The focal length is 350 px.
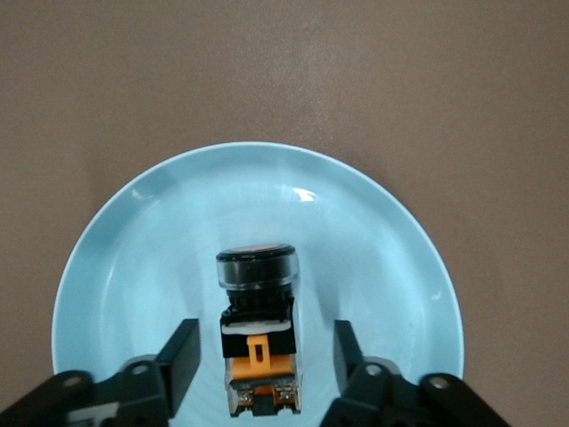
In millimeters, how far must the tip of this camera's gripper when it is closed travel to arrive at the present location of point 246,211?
66

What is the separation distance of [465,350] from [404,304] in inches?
1.62

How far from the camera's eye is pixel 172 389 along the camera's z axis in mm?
124

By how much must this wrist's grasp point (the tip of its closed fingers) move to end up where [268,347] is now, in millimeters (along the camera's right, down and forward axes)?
(3, -11, -28)

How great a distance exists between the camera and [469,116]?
0.541 feet

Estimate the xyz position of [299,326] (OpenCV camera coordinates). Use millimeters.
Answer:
(6, 54, 168)

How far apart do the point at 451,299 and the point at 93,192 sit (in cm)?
18.0

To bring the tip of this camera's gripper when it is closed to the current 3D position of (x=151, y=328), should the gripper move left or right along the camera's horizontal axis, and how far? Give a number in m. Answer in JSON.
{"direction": "left", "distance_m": 0.058}

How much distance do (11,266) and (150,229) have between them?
8.2 centimetres

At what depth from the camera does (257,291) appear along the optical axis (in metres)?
0.140

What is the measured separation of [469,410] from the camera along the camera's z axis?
93mm

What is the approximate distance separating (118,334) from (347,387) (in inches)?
4.91

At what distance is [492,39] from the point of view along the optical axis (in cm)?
16.3

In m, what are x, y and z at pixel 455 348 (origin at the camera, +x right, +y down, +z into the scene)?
(0.073, 0.057, 0.149)

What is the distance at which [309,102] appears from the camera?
169 millimetres

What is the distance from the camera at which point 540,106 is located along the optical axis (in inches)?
6.42

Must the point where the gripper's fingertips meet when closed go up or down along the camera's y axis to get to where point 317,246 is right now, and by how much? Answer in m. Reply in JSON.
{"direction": "up", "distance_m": 0.048}

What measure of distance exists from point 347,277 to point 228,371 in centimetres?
6.8

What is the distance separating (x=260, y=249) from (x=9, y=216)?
14.1 centimetres

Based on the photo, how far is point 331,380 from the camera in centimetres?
16.9

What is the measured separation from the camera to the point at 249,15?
16.9 cm

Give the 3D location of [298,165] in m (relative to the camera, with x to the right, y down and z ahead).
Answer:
(0.005, -0.024, 0.159)
